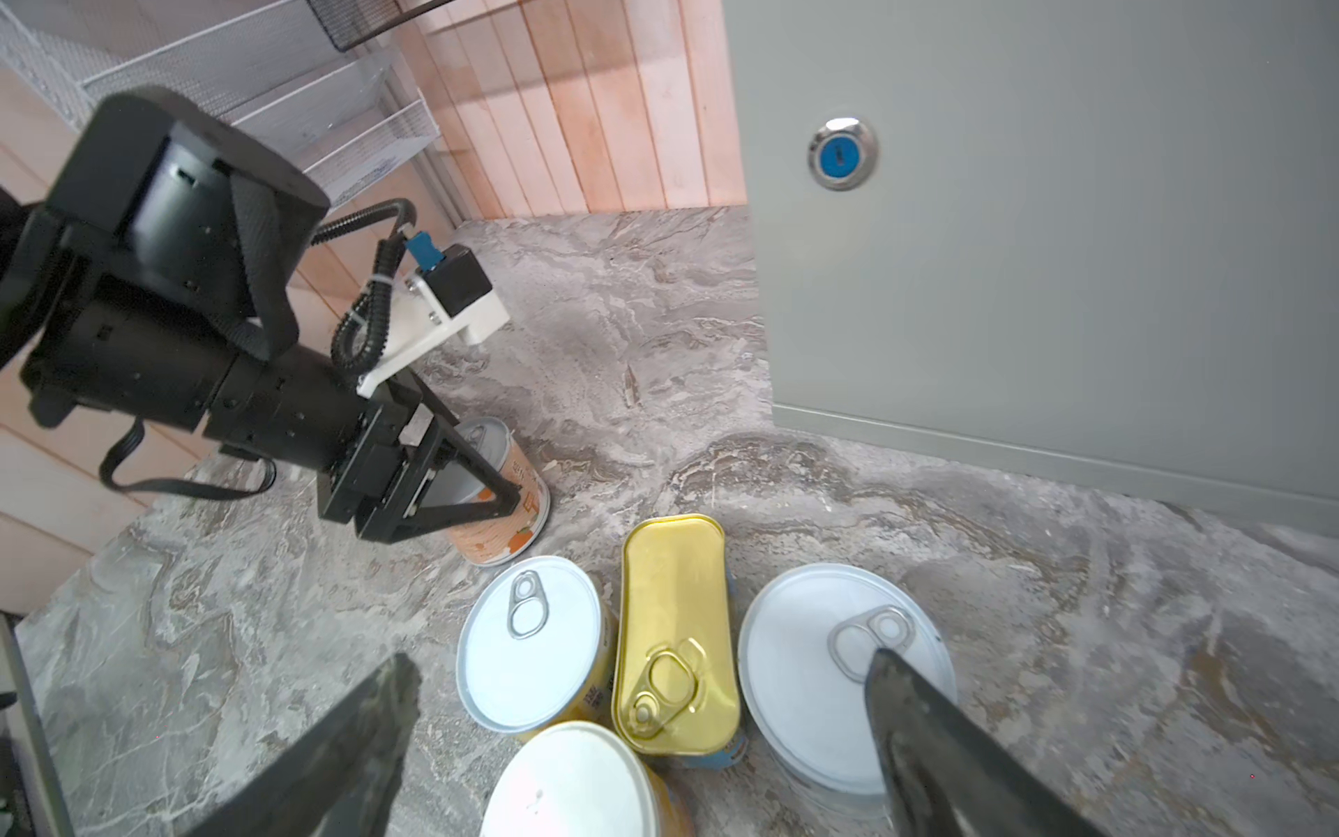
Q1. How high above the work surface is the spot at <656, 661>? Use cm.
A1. It's 4.8 centimeters up.

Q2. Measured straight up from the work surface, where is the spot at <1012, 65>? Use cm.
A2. Its height is 19.5 centimeters.

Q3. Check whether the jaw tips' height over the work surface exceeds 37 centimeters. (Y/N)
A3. N

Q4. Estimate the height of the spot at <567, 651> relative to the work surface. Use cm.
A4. Its height is 6.1 centimeters.

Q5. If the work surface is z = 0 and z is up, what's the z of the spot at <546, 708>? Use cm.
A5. It's 6.2 centimeters up.

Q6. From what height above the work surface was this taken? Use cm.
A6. It's 26.5 centimeters up.

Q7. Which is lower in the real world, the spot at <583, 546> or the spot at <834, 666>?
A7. The spot at <583, 546> is lower.

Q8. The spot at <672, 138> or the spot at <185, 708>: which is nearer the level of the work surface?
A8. The spot at <185, 708> is lower.

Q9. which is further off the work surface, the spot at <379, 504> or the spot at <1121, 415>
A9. The spot at <379, 504> is higher.

